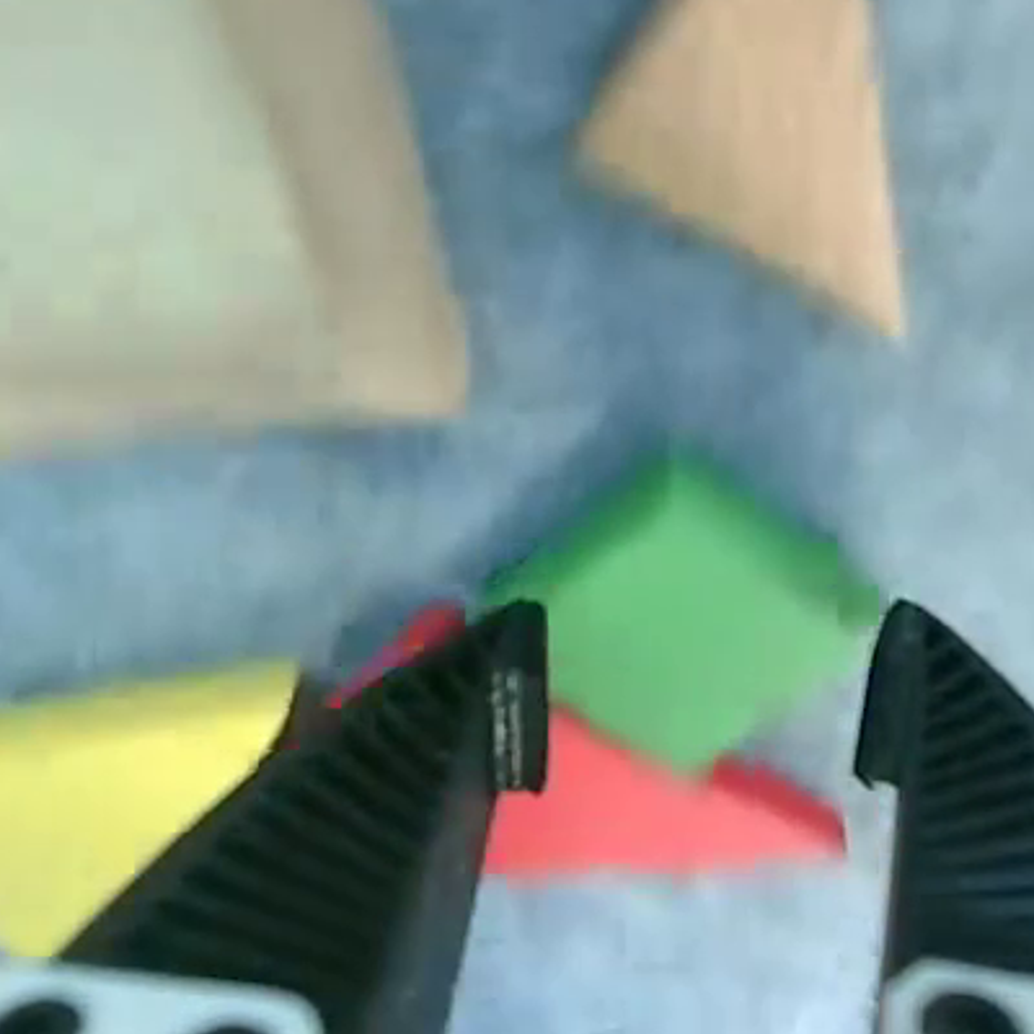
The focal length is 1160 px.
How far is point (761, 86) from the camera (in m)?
0.089
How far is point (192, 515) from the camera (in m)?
0.130
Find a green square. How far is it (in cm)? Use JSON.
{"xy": [668, 588], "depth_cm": 12.6}
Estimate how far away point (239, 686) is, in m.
0.146
